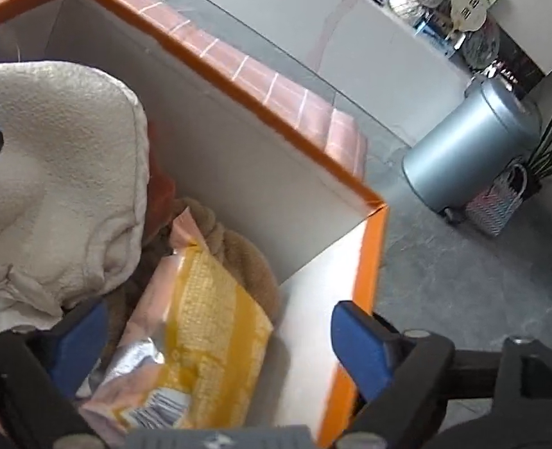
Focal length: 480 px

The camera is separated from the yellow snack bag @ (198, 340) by 17.4 centimetres.
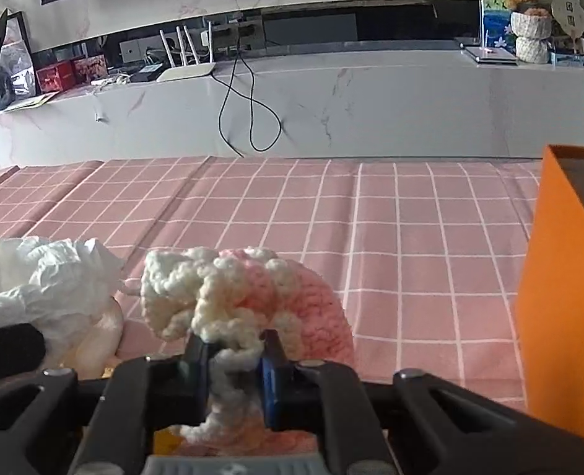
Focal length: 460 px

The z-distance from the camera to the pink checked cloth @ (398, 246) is 35.3 centimetres.
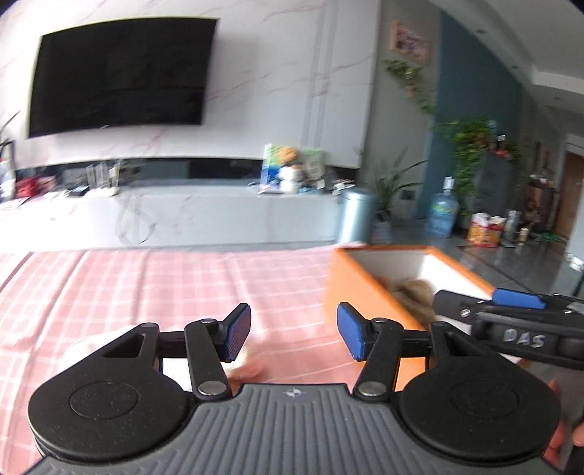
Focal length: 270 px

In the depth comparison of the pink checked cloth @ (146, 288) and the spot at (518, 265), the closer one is the pink checked cloth @ (146, 288).
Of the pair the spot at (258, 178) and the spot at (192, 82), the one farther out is the spot at (258, 178).
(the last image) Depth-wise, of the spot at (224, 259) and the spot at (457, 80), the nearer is the spot at (224, 259).
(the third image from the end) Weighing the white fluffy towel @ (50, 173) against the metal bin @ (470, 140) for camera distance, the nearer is the white fluffy towel.
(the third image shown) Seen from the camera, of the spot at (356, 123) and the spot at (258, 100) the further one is the spot at (356, 123).
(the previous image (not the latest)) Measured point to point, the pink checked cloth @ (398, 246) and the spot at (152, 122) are 130.7 centimetres apart.
